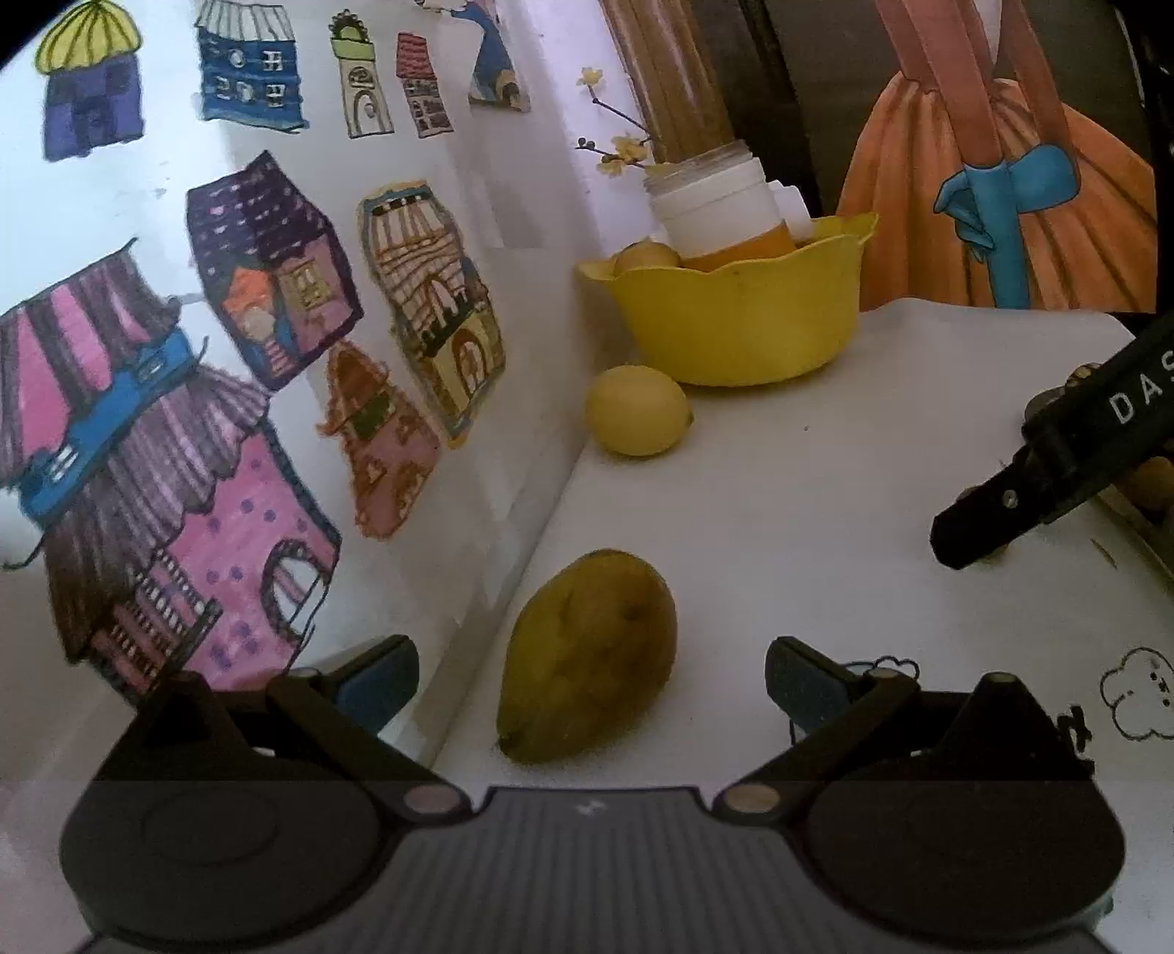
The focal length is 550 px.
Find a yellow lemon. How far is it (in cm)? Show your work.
Location: (637, 412)
Opposite edges: (586, 411), (690, 411)
Size in pixels = 690 - 586 = 104 px
Real size ≈ 6.0 cm
Depth = focal length × real size / size in pixels = 550 × 6.0 / 104 = 31.7 cm
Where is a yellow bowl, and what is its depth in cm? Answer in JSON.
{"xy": [768, 319], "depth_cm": 30.0}
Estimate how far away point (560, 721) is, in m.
0.150
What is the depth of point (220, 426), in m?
0.108
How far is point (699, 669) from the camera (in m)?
0.185
